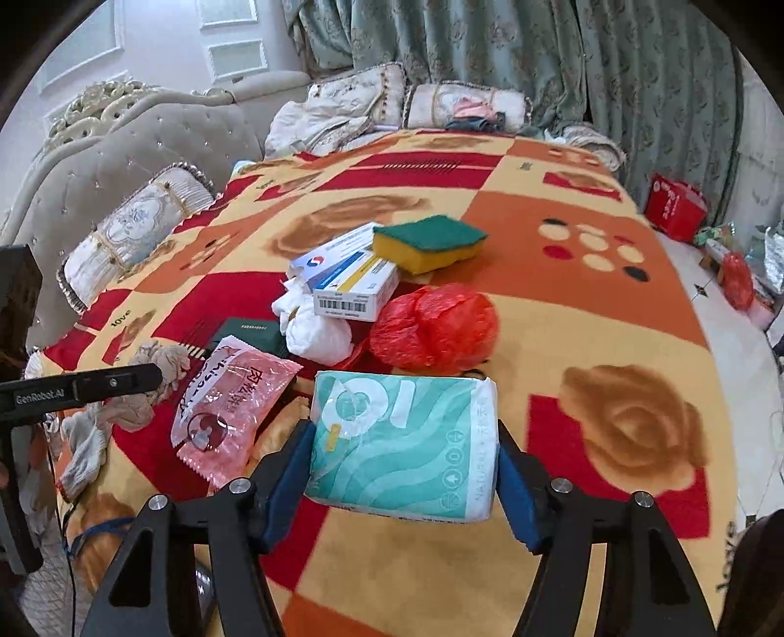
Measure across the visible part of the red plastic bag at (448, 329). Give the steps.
Actual size ~ 8.0 cm
Opposite edges: (374, 325), (497, 333)
Apparent size = sqrt((497 - 374)**2 + (333 - 325)**2) = 123 px
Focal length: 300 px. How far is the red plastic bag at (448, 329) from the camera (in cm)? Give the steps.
Distance from the camera = focal length * actual size / apparent size = 300 * 8.0 / 123 = 19.5 cm
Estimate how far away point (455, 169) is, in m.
0.49
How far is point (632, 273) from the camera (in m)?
0.25
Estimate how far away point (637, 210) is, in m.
0.36
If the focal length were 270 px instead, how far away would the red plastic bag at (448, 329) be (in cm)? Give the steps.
Distance from the camera = focal length * actual size / apparent size = 270 * 8.0 / 123 = 17.6 cm
